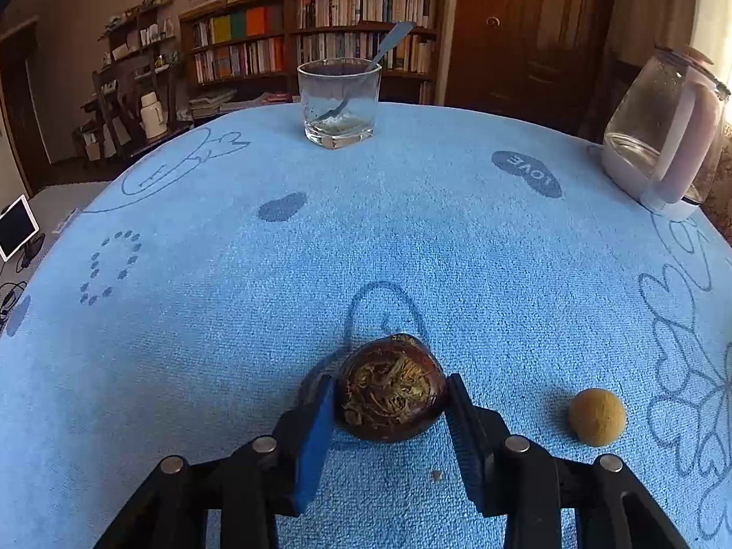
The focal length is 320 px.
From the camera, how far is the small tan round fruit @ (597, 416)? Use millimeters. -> 108
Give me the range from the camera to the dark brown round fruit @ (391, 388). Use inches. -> 4.1
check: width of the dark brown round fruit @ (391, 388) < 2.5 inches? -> Yes
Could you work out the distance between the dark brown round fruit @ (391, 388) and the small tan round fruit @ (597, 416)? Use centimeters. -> 8.8
